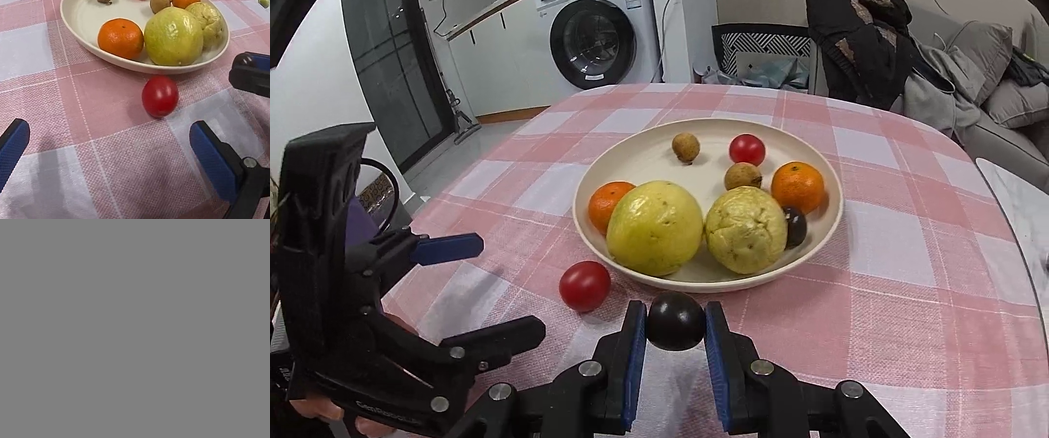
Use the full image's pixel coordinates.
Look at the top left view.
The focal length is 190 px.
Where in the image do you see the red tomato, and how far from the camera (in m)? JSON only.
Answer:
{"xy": [159, 96], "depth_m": 0.135}

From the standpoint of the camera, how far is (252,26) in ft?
0.858

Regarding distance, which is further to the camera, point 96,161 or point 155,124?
point 155,124

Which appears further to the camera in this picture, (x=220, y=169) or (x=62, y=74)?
(x=62, y=74)

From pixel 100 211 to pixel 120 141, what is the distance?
0.174 feet

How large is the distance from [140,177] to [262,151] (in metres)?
0.118

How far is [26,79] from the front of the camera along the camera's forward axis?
148mm

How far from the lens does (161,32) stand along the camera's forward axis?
0.137 m

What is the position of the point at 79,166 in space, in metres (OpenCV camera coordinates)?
(-0.036, 0.041, 0.125)

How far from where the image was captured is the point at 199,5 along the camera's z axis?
6.43 inches

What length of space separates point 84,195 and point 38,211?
33 millimetres

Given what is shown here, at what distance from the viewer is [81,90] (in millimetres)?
154

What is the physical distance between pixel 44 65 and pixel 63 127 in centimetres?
6.6

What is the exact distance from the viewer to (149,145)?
0.464 ft

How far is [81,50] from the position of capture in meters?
0.176

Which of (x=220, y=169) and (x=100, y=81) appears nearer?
(x=220, y=169)

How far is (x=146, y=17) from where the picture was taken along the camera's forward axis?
213 mm

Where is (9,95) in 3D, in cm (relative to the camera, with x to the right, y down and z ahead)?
(-10.5, -0.7, 13.8)
